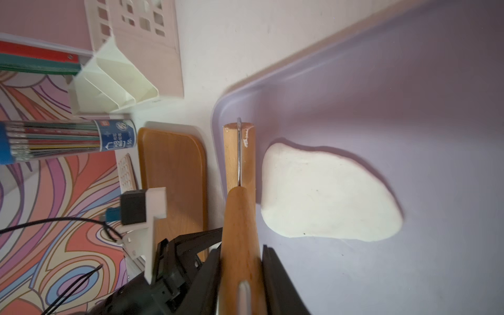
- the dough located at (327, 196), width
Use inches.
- About 3.1 in.
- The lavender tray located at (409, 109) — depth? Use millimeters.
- About 128 mm.
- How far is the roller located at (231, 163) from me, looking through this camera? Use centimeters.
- About 15.8 cm.
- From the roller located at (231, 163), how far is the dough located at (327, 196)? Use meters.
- About 0.098 m.
